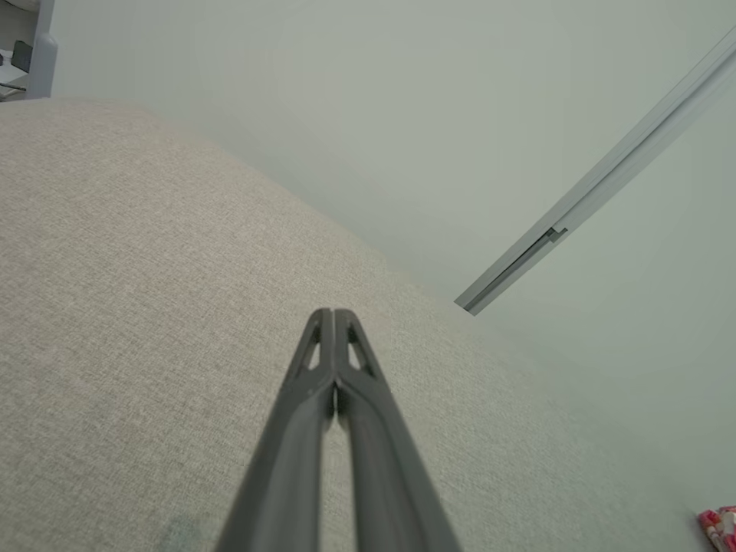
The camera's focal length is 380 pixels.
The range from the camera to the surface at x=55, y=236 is 210 mm.
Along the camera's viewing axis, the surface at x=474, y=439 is 296 mm out.
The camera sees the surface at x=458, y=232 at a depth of 808 mm.
